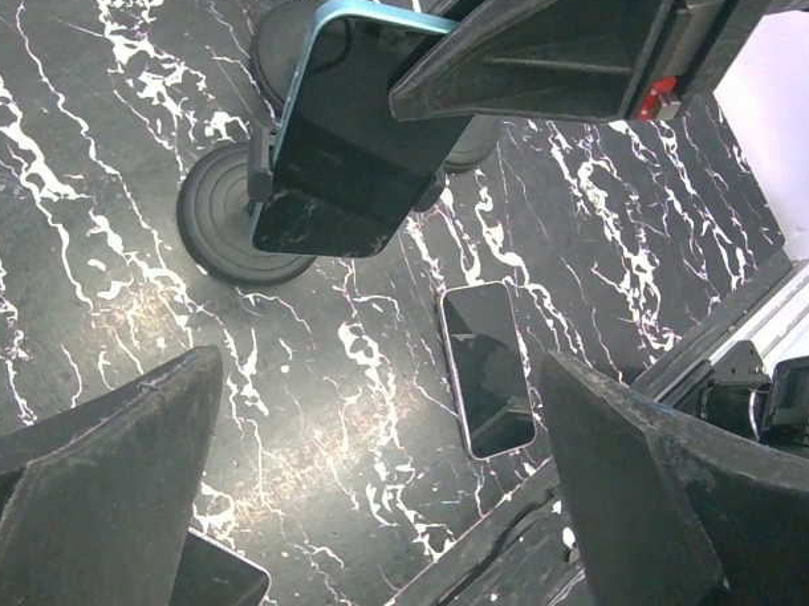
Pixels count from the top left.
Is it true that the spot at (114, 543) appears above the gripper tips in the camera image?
no
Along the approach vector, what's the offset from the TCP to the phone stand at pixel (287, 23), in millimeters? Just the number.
387
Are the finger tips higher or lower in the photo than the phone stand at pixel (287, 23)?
lower
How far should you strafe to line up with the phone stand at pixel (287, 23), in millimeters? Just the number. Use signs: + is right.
-82
